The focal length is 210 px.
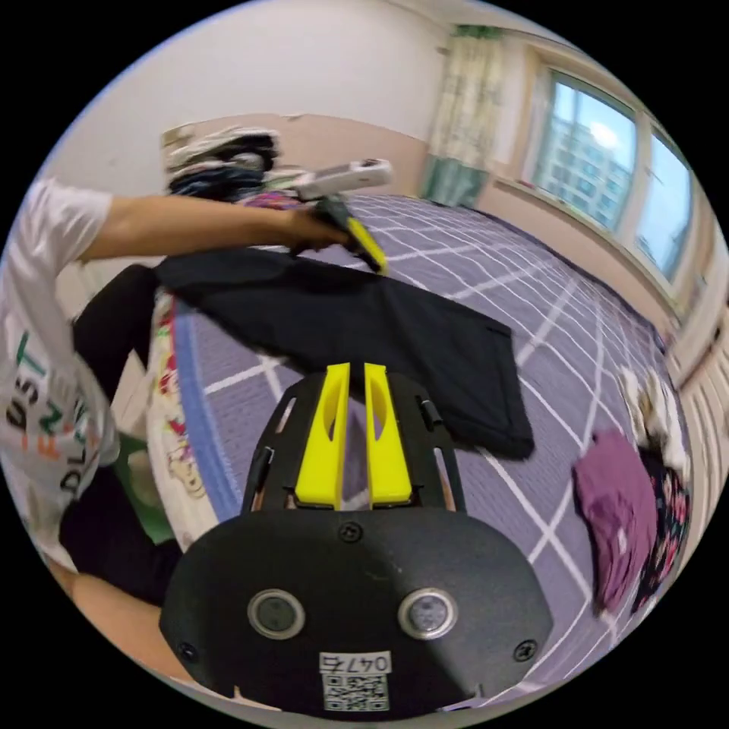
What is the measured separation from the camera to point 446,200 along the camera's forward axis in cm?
158.4

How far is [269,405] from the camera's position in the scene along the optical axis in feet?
0.879

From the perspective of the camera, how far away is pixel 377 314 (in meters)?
0.373

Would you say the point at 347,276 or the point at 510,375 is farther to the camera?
the point at 347,276

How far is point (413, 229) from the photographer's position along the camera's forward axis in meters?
0.828

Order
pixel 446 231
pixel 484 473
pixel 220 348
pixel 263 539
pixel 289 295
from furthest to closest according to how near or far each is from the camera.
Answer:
pixel 446 231 → pixel 289 295 → pixel 220 348 → pixel 484 473 → pixel 263 539

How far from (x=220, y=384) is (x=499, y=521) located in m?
0.429

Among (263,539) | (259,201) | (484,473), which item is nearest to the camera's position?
(263,539)

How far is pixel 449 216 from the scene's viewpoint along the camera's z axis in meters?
1.306

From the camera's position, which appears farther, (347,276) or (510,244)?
(510,244)

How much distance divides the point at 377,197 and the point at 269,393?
1859mm

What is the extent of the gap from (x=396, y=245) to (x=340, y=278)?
35.3cm

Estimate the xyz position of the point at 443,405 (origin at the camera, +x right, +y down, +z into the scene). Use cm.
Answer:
(10.3, 4.8, 27.3)

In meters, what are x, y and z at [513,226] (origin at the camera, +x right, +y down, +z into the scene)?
(1.414, -1.358, 1.480)

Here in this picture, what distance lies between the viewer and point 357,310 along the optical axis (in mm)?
376

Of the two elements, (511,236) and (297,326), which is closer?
(297,326)

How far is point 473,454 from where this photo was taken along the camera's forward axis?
0.847ft

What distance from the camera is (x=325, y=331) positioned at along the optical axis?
0.332m

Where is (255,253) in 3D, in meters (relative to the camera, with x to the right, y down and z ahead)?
(-0.288, -0.301, 0.466)

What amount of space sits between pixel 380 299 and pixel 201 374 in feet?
1.131

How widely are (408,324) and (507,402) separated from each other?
210 mm

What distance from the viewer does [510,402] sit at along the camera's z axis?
0.937 ft

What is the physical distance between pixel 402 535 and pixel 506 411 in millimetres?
305
